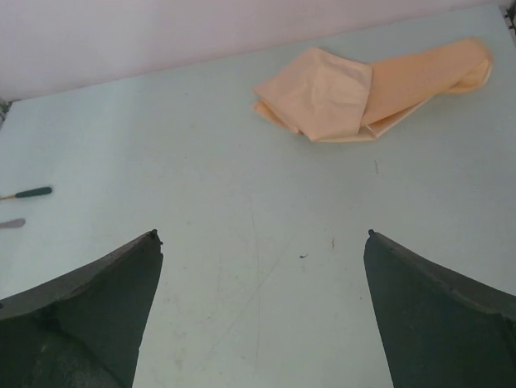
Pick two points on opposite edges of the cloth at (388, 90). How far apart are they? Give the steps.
Real span ≈ 35.9 cm
Edge pixels: (260, 99), (483, 85)
Apparent span = √((483 − 260)² + (99 − 85)²) = 223 px
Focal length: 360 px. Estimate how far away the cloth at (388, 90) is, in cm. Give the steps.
Distance from the camera = focal length × real span ÷ apparent span = 360 × 35.9 ÷ 223 = 58.0 cm
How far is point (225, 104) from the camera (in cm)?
69.9
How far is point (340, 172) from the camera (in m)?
0.57
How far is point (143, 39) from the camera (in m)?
0.74
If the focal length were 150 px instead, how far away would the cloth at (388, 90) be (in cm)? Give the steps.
Distance from the camera = focal length × real span ÷ apparent span = 150 × 35.9 ÷ 223 = 24.1 cm
